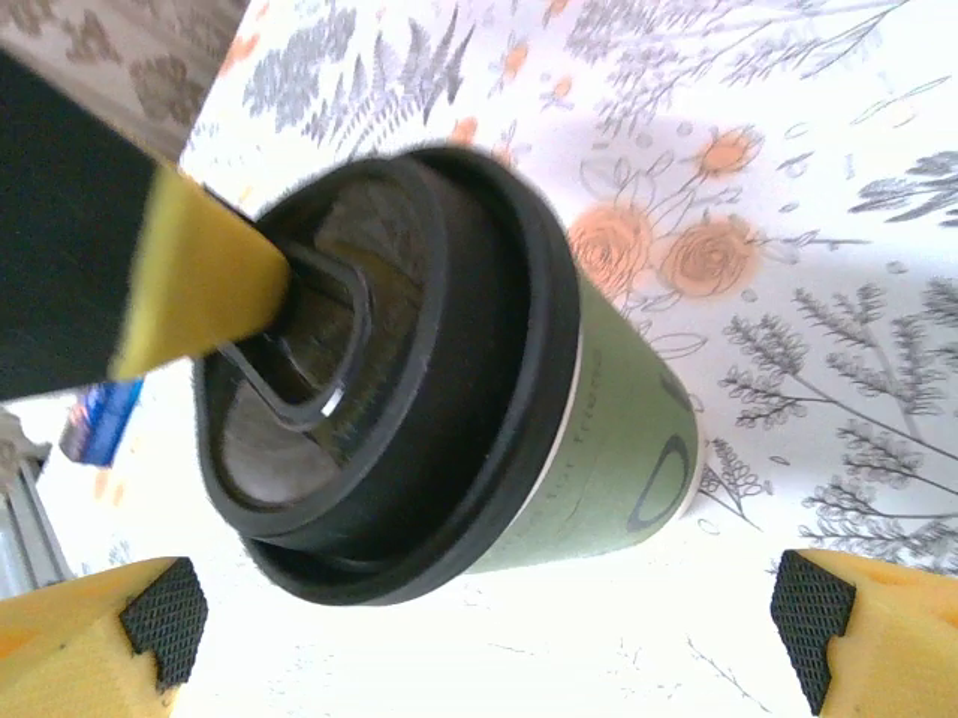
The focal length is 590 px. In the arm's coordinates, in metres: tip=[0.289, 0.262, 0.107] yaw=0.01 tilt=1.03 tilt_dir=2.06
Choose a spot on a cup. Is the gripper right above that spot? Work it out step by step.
Cup: at (446, 412)
Where the gripper would land: (490, 581)
Error right in the picture ≈ 0.009 m, after correcting for the viewing angle (in raw pixels, the point is left of the landing spot)
Error up in the picture ≈ 0.021 m
Picture right, in the arm's axes = (cos(yaw), sin(yaw)) = (cos(0.01), sin(0.01)) = (1.000, 0.010)
Picture up, in the arm's axes = (-sin(yaw), cos(yaw)) = (-0.010, 1.000)
Move = error right × picture right + error up × picture up = 0.009 × (1.000, 0.010) + 0.021 × (-0.010, 1.000) = (0.009, 0.021) m
Target = tip + move = (0.289, 0.262) + (0.009, 0.021) = (0.298, 0.283) m
Distance to move = √(0.009² + 0.021²) = 0.023 m
Lined up (within 0.02 m)? 0.023 ≥ 0.02, so no
